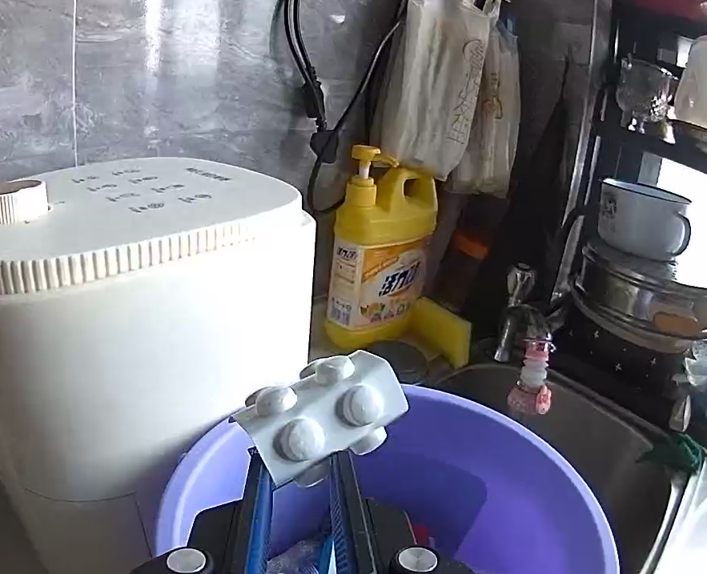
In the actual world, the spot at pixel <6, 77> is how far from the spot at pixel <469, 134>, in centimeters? 49.5
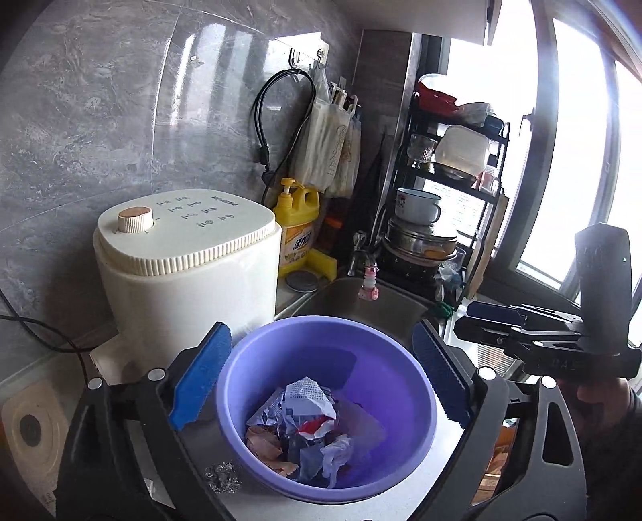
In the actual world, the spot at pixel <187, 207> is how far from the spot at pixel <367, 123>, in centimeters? 62.2
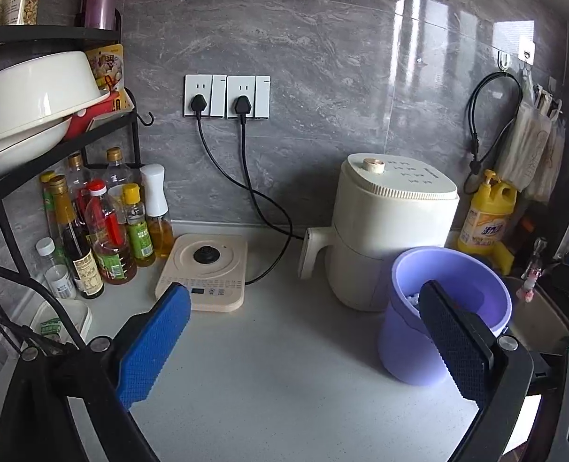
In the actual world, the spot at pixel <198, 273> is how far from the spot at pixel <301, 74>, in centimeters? 44.7
